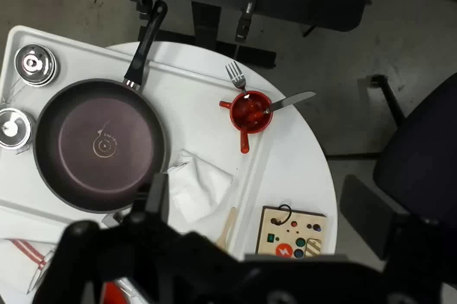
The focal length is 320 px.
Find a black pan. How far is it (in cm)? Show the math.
Pixel: (100, 140)
Edge pixels: (91, 79), (166, 159)
Apparent span = √((166 − 91)² + (159 − 79)²) = 110 px
Actual span ≈ 25.2 cm
Depth = focal length × actual span ÷ apparent span = 320 × 25.2 ÷ 110 = 73.3 cm
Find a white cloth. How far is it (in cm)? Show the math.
Pixel: (15, 260)
Edge pixels: (4, 281), (26, 241)
Apparent span = √((26 − 4)² + (281 − 241)²) = 46 px
Actual span ≈ 11.5 cm
Depth = focal length × actual span ÷ apparent span = 320 × 11.5 ÷ 46 = 80.0 cm
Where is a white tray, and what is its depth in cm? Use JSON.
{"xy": [183, 93], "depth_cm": 76.2}
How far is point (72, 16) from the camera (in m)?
1.489
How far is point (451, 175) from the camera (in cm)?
81.9
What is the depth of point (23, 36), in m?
0.764
